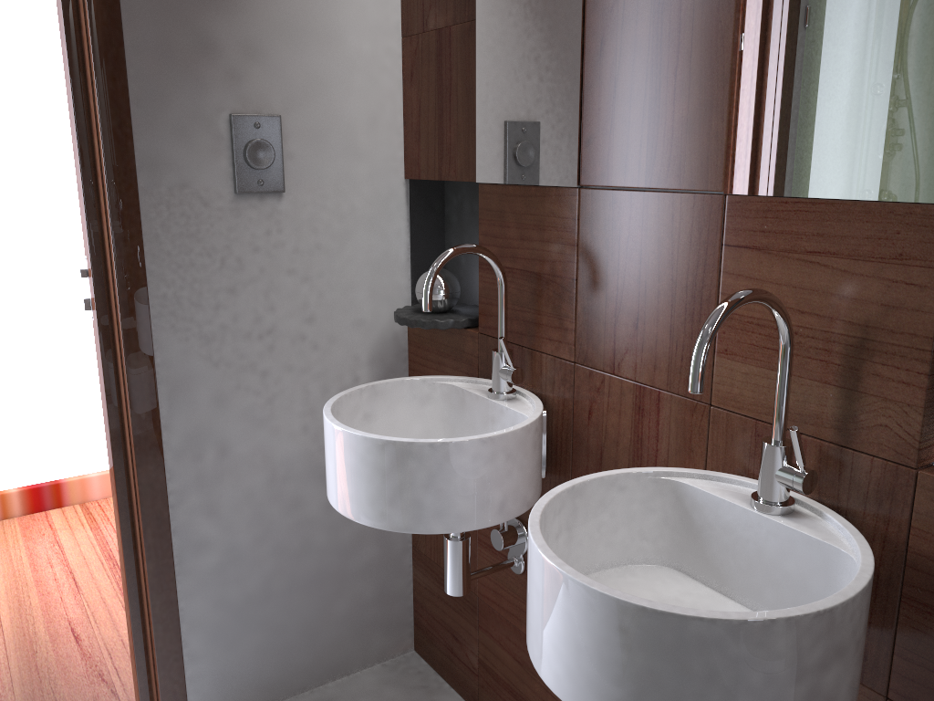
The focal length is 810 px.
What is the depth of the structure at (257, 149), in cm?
171.9
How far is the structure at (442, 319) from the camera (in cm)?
187.5
